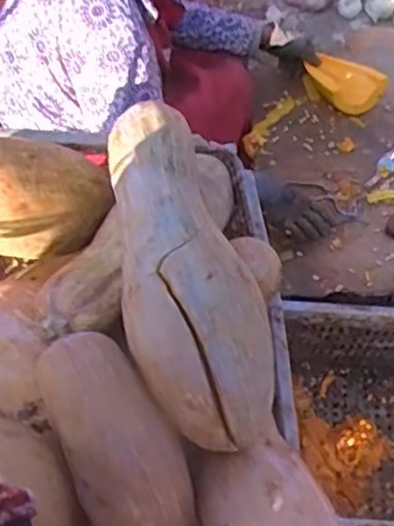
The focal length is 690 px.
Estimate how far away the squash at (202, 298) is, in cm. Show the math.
Opposite edges: (156, 101), (220, 452)
True size ≈ 35.8 cm
Size in pixels = √((220 − 156)² + (452 − 101)²) = 357 px
Distance from the camera = focal length × true size / size in pixels = 690 × 35.8 / 357 = 69.2 cm
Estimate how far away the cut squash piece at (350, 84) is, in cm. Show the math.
Opposite edges: (303, 63), (387, 87)
True size ≈ 17.8 cm
Size in pixels = √((387 − 303)² + (87 − 63)²) = 87 px
Distance from the camera = focal length × true size / size in pixels = 690 × 17.8 / 87 = 141.2 cm
